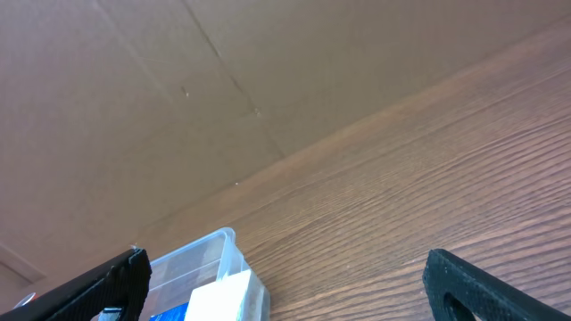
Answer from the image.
How far is the container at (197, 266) from the end effector fingertips, in inches? Answer in JSON.
=> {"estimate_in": 11.3}
